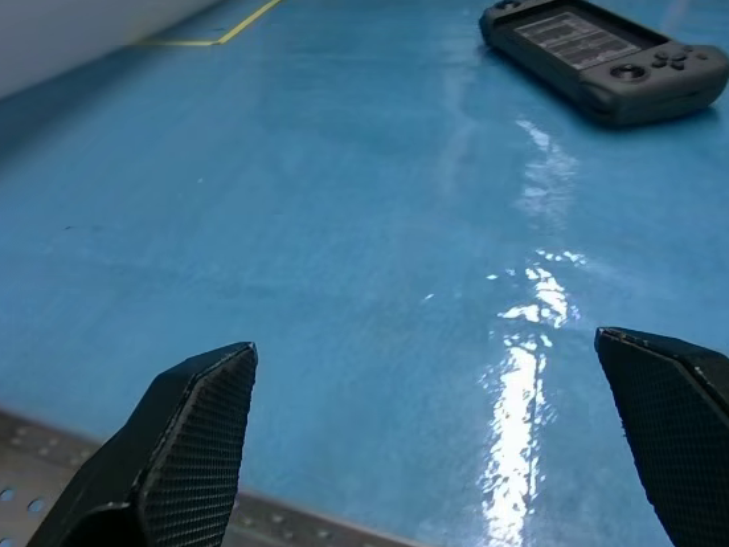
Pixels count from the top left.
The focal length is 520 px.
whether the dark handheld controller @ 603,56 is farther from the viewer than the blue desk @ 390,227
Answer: Yep.
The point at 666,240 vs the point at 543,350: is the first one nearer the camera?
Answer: Nope.
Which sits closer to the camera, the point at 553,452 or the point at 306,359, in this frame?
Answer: The point at 553,452.
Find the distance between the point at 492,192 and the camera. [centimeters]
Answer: Approx. 30.4 cm.
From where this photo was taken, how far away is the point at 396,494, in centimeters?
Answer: Approx. 17.7 cm.
